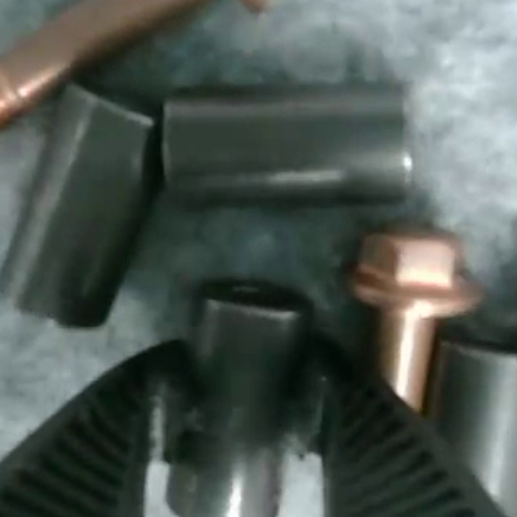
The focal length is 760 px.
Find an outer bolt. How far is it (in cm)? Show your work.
Position in the image: (406, 277)
Endpoints: (380, 327), (480, 292)
Size in pixels = √((480 − 380)² + (327 − 292)²) = 106 px
Real size ≈ 1.5 cm
Distance from the camera = focal length × real size ÷ size in pixels = 760 × 1.5 ÷ 106 = 10.8 cm
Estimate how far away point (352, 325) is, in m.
0.12
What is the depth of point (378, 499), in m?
0.09
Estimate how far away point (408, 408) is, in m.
0.10
